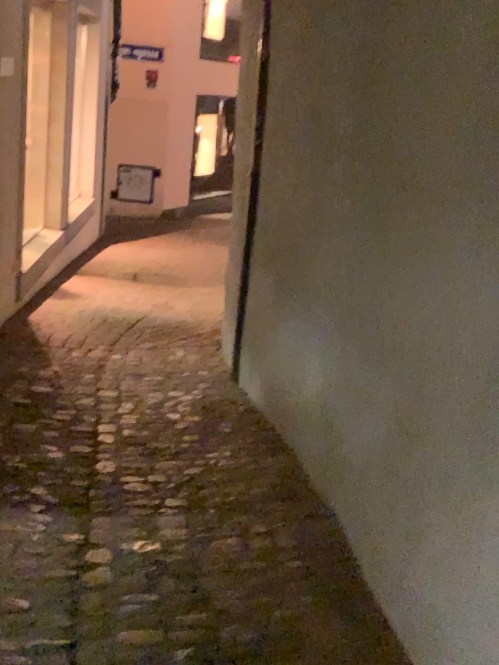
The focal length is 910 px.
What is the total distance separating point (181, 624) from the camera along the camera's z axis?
95.8 inches

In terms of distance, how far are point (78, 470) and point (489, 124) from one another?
6.73 feet

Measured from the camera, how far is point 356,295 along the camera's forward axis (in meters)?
3.09

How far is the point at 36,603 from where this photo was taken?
248 centimetres

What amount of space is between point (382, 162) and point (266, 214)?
1.75 metres

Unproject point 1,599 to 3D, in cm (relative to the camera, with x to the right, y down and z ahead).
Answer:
(-66, 71, 248)

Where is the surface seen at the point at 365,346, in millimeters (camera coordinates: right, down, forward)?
(380, 46, 2973)

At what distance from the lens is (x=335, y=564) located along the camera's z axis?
2.80 metres

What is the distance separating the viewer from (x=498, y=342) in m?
2.05

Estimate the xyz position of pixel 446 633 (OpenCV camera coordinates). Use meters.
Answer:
(0.47, 0.72, 2.21)

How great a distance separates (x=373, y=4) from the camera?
2.89 metres

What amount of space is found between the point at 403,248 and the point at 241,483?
4.01ft

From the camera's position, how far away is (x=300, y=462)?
367 cm

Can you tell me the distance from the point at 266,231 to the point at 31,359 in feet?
4.65

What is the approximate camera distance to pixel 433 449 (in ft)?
7.76

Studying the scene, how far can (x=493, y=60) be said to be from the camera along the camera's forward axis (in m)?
2.08
